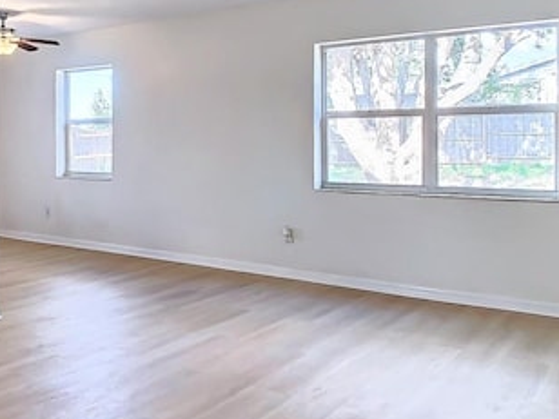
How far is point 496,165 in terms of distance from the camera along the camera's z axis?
5203mm

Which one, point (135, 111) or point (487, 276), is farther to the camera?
point (135, 111)

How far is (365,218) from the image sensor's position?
18.5 ft

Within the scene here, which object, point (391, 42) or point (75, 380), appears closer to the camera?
point (75, 380)

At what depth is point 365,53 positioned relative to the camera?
5.65 m

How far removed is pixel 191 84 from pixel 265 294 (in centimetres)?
232

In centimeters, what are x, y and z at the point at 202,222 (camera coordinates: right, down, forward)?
(-76, 12, 648)

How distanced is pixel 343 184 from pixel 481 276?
1.32 m

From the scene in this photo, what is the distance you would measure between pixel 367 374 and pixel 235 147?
3116 millimetres

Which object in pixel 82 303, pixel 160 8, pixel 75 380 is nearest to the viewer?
pixel 75 380

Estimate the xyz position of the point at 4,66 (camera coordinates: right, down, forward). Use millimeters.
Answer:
(-3420, -1782, 7790)

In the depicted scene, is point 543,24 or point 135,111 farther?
point 135,111

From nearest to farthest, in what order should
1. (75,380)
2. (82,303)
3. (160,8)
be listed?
(75,380)
(82,303)
(160,8)

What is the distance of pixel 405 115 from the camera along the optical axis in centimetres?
552

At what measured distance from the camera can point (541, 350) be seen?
4150 mm

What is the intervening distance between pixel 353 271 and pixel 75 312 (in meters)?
2.34

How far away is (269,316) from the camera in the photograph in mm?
4672

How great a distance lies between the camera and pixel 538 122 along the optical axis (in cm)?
502

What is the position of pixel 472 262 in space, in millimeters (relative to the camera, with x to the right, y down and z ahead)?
(1408, 376, 5255)

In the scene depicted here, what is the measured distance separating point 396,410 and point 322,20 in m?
3.57

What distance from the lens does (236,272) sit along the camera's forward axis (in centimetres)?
618

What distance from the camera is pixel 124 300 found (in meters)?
4.97

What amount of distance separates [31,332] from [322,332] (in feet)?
5.96
